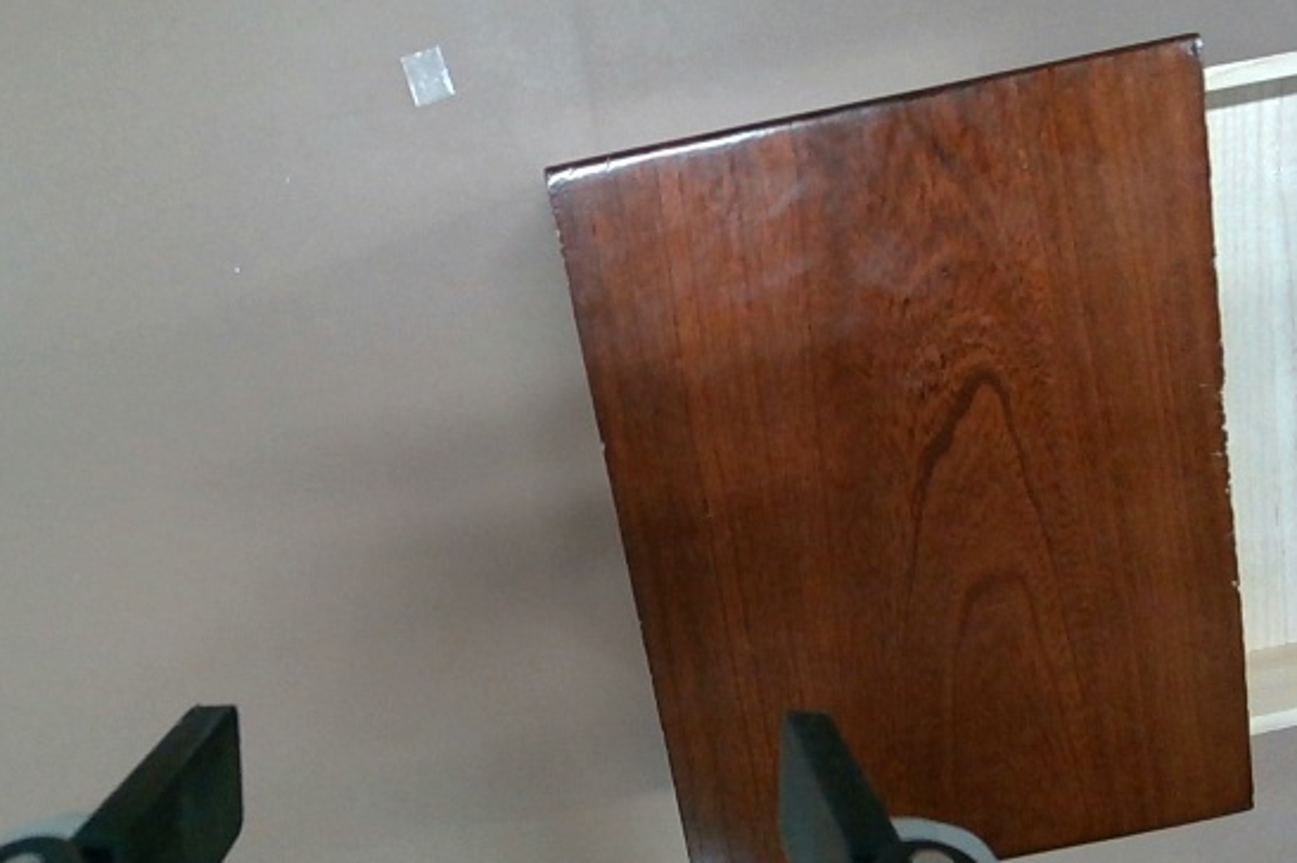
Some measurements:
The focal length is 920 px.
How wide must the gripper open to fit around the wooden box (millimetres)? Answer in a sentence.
To fit around the wooden box, the fingers should spread 252 mm.
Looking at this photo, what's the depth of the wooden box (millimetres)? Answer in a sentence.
The range from the camera to the wooden box is 377 mm.
